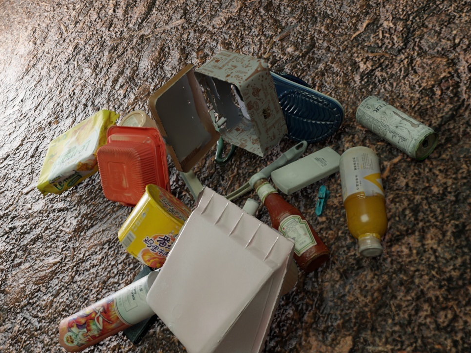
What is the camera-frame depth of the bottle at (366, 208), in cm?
74.5
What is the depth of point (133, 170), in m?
0.909
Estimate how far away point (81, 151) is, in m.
1.087
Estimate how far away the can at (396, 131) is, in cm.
79.9
